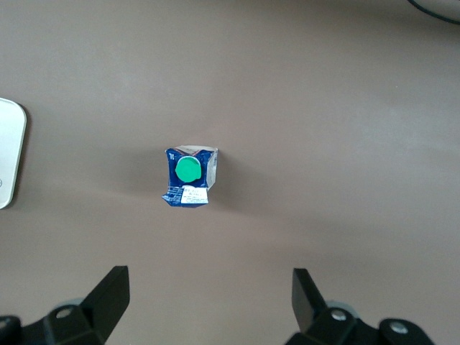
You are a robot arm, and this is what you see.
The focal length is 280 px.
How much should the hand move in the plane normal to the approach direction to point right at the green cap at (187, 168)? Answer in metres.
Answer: left by 0.044 m; up by 0.043 m
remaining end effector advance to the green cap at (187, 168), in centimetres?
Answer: 20.2 cm
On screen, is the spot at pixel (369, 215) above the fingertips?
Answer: yes
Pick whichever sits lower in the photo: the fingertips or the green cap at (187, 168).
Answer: the fingertips
